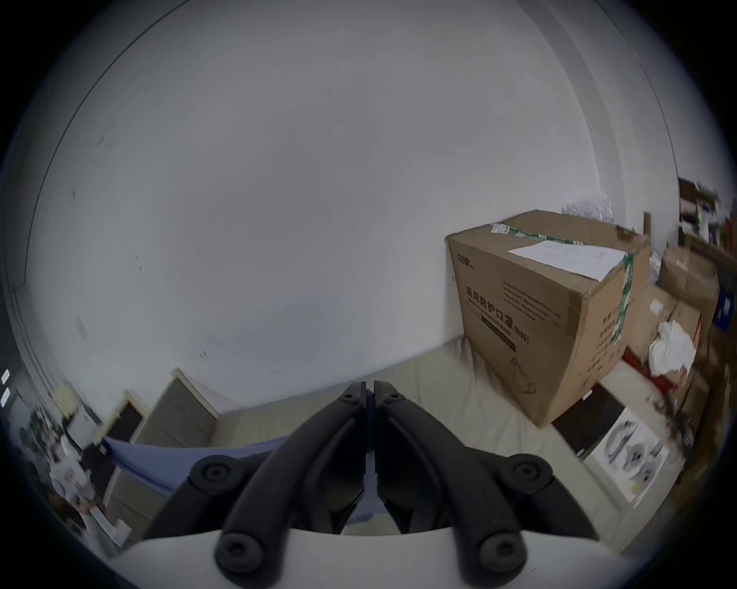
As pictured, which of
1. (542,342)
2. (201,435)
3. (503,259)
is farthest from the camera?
(201,435)

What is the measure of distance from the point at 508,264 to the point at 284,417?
1089mm

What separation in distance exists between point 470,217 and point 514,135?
49.6cm

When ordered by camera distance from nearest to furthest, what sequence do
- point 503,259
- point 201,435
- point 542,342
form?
point 542,342, point 503,259, point 201,435

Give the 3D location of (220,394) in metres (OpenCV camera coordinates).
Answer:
(-0.828, 0.553, 0.953)

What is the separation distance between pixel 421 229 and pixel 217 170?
0.823 metres

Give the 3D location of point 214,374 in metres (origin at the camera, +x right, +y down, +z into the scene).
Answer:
(-0.803, 0.413, 0.905)

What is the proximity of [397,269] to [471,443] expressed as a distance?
2.236ft

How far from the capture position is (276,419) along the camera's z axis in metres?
0.884

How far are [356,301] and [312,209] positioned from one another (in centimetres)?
39.3

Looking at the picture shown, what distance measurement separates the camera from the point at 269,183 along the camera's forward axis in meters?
0.660

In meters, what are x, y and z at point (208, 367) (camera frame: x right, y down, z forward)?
(-0.822, 0.374, 0.887)

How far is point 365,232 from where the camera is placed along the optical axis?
780mm

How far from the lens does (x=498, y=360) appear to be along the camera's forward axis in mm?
687

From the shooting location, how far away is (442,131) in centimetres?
65.7

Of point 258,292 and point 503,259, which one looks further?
point 258,292

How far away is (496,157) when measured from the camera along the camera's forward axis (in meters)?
0.708

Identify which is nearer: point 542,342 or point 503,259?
point 542,342

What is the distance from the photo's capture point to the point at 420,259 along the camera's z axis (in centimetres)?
84.6

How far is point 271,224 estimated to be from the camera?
2.350 ft

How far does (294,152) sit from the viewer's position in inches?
24.91

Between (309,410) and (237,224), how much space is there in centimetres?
84.6

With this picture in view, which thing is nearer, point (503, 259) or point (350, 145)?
point (503, 259)
